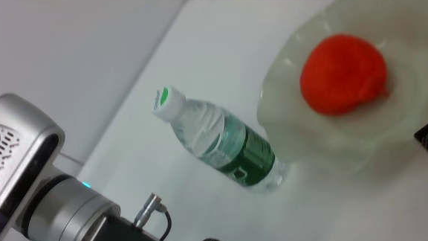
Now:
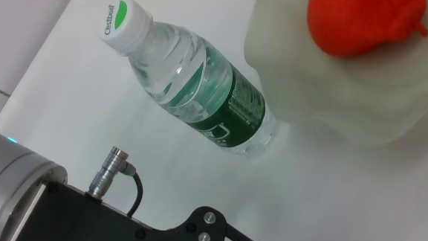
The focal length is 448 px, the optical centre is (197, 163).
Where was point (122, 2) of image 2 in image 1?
[165, 88]
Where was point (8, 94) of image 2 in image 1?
[82, 163]
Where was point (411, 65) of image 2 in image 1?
[380, 117]
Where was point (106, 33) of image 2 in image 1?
[155, 108]
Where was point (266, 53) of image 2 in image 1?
[272, 116]
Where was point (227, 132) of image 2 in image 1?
[245, 174]
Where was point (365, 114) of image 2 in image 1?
[350, 155]
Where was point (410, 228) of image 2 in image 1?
[383, 237]
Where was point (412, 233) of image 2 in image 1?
[385, 240]
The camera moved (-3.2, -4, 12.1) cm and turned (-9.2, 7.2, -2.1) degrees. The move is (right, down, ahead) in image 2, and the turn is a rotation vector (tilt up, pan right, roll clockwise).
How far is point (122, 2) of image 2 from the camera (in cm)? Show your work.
In image 1: (165, 88)
Lens distortion: small
Without the rotation = (165, 88) rotated by (9.2, -7.2, 2.1) degrees = (109, 7)
Disparity in x = 109 - 122 = -13 px
Pixels from centre = 109 - 197 = -88 px
Depth = (focal length × move right - pixels from centre × move ahead) / disparity = (448 × (-3.2) - (-88) × 12.1) / (-13) = (-1433.6 - (-1064.8)) / (-13) = -368.8 / (-13) = 28.4 cm
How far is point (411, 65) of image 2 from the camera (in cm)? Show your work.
In image 1: (380, 117)
Lens distortion: small
Without the rotation = (380, 117) rotated by (9.2, -7.2, 2.1) degrees = (324, 52)
Disparity in x = 324 - 411 = -87 px
Pixels from centre = 324 - 197 = 127 px
Depth = (focal length × move right - pixels from centre × move ahead) / disparity = (448 × (-3.2) - 127 × 12.1) / (-87) = (-1433.6 - 1536.7) / (-87) = -2970.3 / (-87) = 34.1 cm
